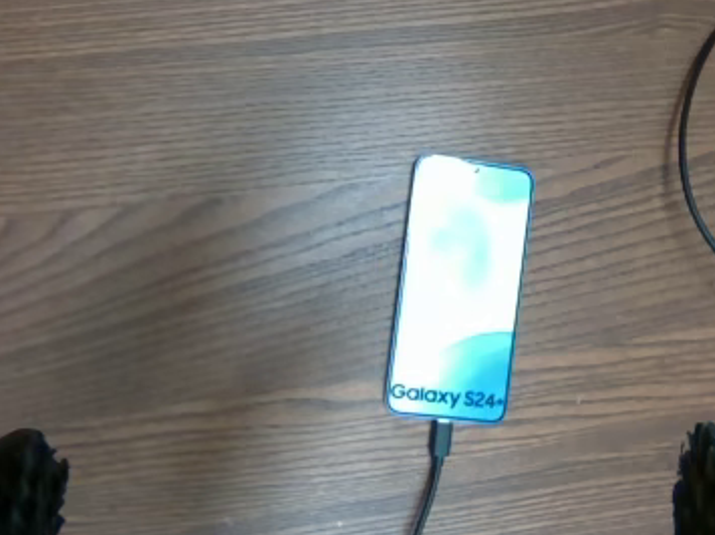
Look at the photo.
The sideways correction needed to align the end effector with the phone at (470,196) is 6 cm right.
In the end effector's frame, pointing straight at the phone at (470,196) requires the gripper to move down.
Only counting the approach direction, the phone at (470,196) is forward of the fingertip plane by 30 cm.
